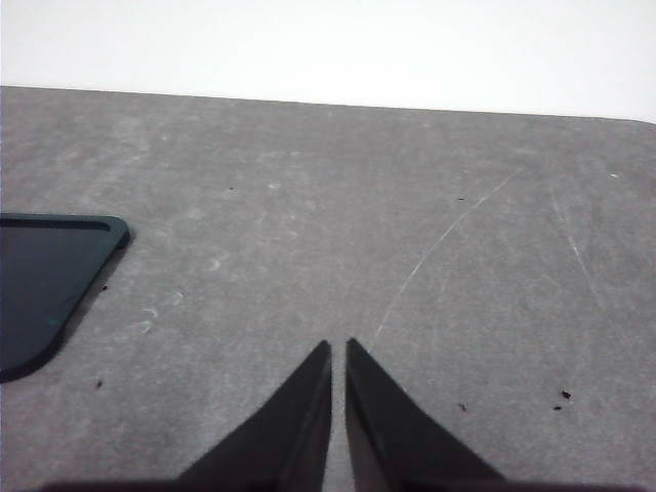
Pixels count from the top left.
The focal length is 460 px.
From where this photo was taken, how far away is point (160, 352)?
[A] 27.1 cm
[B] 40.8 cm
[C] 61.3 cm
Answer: A
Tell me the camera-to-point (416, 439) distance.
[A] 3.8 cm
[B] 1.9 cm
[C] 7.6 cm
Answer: C
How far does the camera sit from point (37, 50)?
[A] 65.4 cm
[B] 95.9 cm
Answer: A
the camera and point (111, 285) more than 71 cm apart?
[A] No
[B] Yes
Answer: A
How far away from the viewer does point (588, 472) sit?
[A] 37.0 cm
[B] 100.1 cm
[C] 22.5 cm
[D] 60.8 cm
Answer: C
